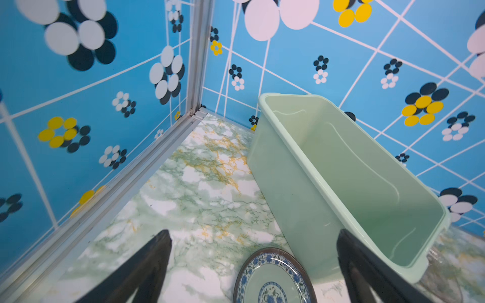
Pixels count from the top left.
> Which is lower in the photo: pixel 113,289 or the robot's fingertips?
pixel 113,289
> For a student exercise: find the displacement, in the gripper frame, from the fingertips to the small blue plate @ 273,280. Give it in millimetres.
41 millimeters right, 266 millimeters down, 109 millimeters forward
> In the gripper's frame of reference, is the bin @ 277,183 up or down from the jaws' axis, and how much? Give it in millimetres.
146 millimeters down
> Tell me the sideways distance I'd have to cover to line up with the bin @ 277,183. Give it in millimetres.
58 millimeters right
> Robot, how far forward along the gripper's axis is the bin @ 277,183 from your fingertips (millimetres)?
approx. 220 millimeters
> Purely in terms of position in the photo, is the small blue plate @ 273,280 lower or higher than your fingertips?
lower
